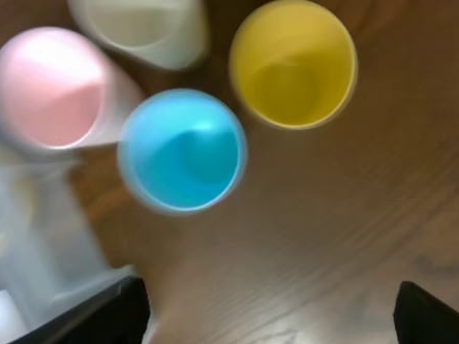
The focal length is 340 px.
Q1. How far forward is the blue cup at 183,144, measured from the fingertips along where the gripper points in centimetres? Just the number.
A1. 19.9

Q2. Is the yellow cup at 294,56 still farther away than 50 centimetres along the line the tool tip is pointing? (Y/N)
A2. N

Q3. To aim at the yellow cup at 294,56, where should the TCP go, across and up or down in centimetres? Just the number. Count left and down as positive.
A3. -2.1, -5.3

Q4. Is the robot's tool lined up with the blue cup at 183,144, allowing 3.5 centimetres of error? (Y/N)
A4. N

